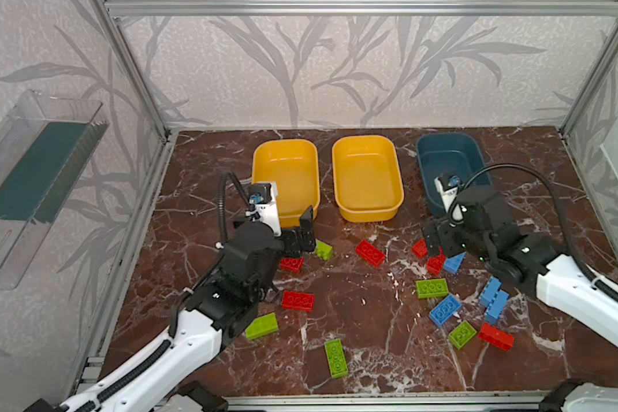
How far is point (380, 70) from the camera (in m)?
1.124
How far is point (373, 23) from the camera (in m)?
1.021
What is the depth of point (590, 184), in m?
1.165
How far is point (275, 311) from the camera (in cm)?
89.6
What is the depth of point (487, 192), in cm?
63.5
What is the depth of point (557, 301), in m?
0.546
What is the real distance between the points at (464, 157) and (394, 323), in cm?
49.8
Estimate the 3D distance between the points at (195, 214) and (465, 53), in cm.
79.1
